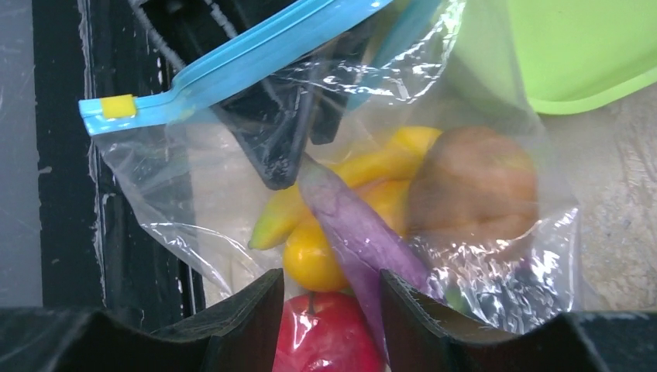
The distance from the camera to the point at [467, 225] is 17.3 centimetres.
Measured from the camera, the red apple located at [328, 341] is 17.0 centimetres away.
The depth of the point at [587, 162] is 27.5 centimetres.
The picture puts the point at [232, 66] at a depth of 10.4 centimetres.
